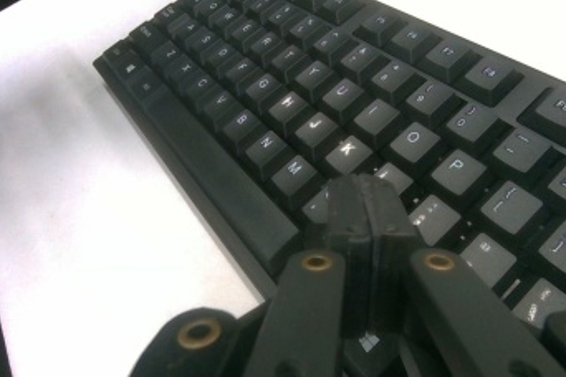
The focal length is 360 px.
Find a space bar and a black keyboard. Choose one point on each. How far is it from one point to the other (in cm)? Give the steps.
Space bar: at (265, 230), depth ≈ 12.5 cm
Black keyboard: at (288, 86), depth ≈ 16.5 cm
Difference across the image ≈ 6.1 cm
Depth difference = 16.5 - 12.5 = 4.0 cm
Straight-line distance = √(difference across the image² + depth difference²) = √(6.1² + 4.0²) = 7.3 cm
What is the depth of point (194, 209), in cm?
15.7
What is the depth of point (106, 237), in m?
0.162
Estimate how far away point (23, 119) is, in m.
0.227
